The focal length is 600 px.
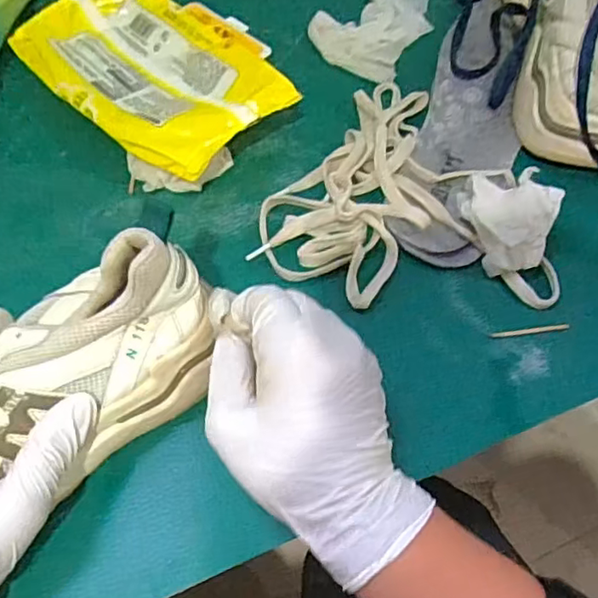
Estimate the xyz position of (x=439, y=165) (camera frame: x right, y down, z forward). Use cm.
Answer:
(9.8, -8.7, 43.6)

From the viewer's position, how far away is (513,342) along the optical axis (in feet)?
1.220

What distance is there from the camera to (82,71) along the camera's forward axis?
45.0 cm

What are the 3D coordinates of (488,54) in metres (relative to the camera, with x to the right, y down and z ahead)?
(0.144, -0.176, 0.490)

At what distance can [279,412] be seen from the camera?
0.882ft

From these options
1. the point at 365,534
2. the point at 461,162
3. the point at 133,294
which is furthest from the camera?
the point at 461,162

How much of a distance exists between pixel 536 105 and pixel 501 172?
5.0 centimetres

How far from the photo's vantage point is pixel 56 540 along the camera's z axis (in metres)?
0.307

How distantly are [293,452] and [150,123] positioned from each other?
0.819ft

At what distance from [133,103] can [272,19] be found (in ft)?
0.476

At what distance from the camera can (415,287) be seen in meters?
0.389

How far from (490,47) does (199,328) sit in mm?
330

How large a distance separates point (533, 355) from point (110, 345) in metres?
0.248

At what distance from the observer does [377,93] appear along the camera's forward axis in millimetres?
466

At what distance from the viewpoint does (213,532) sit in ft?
1.033

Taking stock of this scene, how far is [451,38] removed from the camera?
496 millimetres

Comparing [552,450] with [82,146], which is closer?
[82,146]

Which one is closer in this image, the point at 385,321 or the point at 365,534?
the point at 365,534

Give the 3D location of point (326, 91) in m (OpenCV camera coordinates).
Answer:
(0.021, -0.144, 0.474)

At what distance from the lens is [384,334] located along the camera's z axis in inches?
14.70

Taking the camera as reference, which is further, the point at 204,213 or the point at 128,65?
the point at 128,65

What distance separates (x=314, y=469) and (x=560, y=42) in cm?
32.8

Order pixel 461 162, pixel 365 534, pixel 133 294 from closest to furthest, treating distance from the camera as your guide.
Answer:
pixel 365 534, pixel 133 294, pixel 461 162
